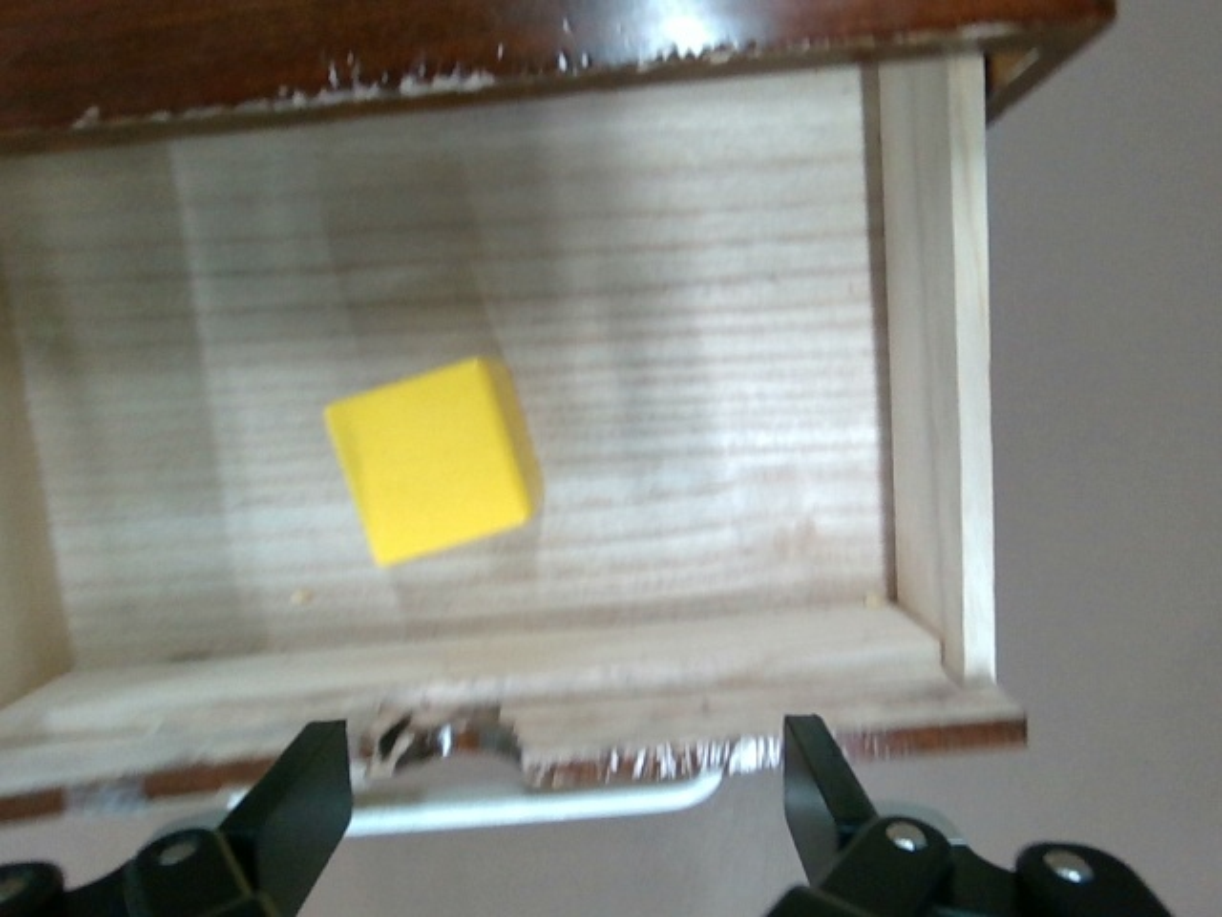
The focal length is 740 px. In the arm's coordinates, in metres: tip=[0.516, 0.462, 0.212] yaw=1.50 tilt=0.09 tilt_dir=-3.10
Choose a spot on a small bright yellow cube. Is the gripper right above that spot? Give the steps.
Small bright yellow cube: at (428, 461)
Where the gripper would land: (586, 618)
Gap right in the picture ~ -0.041 m
Gap up in the picture ~ 0.059 m
Picture right, in the arm's axes = (cos(yaw), sin(yaw)) = (cos(1.50), sin(1.50)) = (0.071, 0.997)
Picture up, in the arm's axes = (-sin(yaw), cos(yaw)) = (-0.997, 0.071)
Move = gap right * picture right + gap up * picture up = -0.041 * (0.071, 0.997) + 0.059 * (-0.997, 0.071) = (-0.062, -0.037) m
Target = tip + move = (0.516, 0.462) + (-0.062, -0.037) = (0.454, 0.425) m
Distance to move = sqrt((-0.062)**2 + (-0.037)**2) = 0.072 m
Lined up (within 0.02 m)? 0.072 >= 0.02, so no
